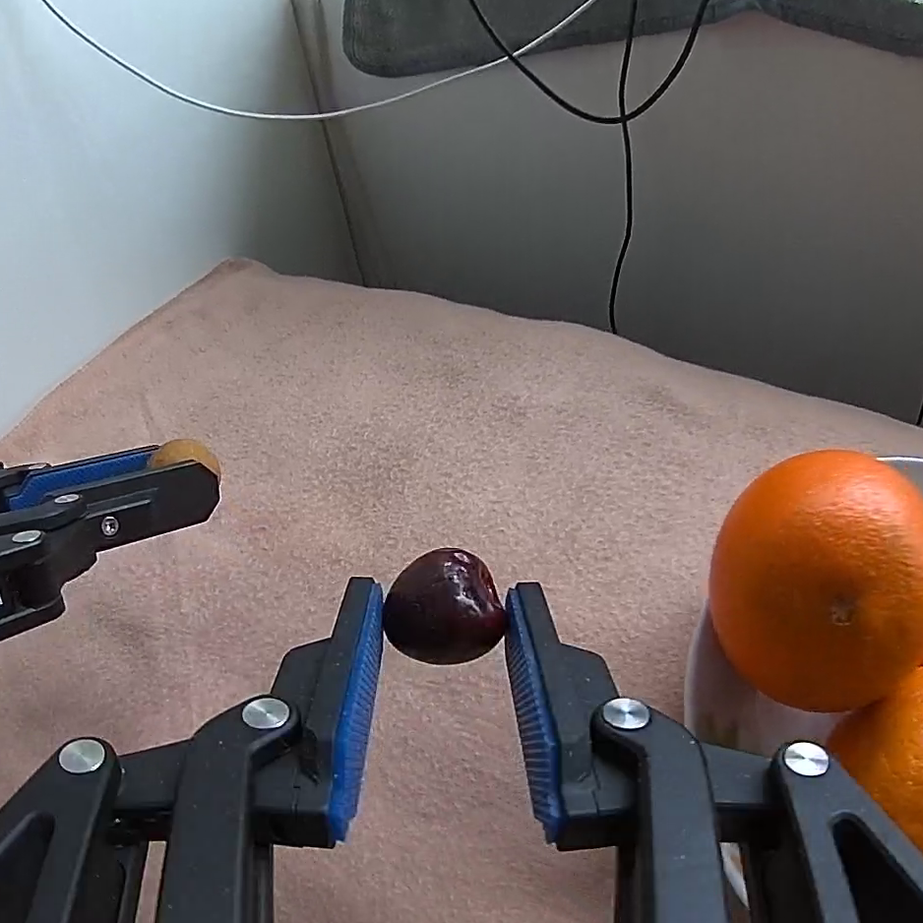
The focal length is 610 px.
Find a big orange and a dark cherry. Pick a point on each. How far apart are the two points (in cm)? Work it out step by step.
Big orange: at (828, 563), depth ≈ 10.1 cm
Dark cherry: at (445, 607), depth ≈ 11.3 cm
Offset in the image plane ≈ 7.7 cm
Depth offset = 11.3 - 10.1 = 1.2 cm
Distance = √(offset in the image plane² + depth offset²) = √(7.7² + 1.2²) = 7.8 cm
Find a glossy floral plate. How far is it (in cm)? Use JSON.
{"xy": [729, 714], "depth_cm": 13.9}
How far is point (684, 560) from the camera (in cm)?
20.3
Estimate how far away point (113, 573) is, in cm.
23.8
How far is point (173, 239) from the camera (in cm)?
39.1
